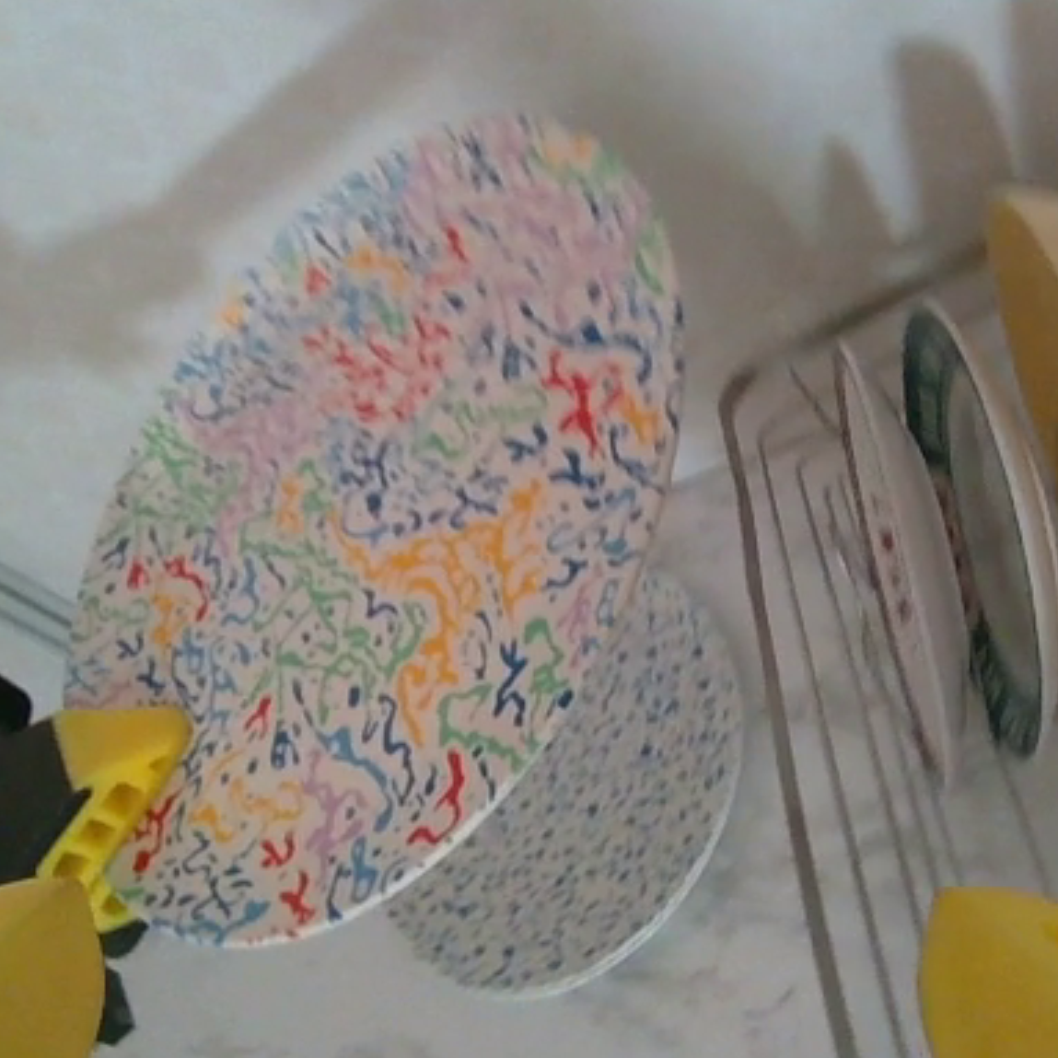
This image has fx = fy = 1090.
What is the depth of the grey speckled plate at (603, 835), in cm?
56.8
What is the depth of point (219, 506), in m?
0.371
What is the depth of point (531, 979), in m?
0.541
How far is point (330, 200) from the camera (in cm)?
38.5
